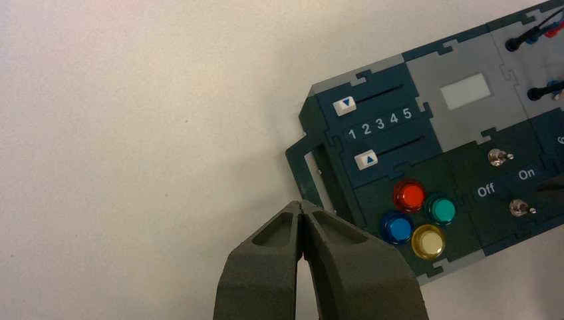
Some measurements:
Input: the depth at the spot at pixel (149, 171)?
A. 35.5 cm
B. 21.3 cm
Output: A. 35.5 cm
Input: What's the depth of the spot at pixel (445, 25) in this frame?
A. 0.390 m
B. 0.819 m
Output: A. 0.390 m
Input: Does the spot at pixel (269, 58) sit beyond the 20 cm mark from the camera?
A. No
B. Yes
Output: B. Yes
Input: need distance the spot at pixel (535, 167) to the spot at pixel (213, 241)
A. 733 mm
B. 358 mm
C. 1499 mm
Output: B. 358 mm
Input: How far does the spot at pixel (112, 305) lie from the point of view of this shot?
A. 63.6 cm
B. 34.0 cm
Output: B. 34.0 cm
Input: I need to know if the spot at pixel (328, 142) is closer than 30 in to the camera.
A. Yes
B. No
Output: A. Yes
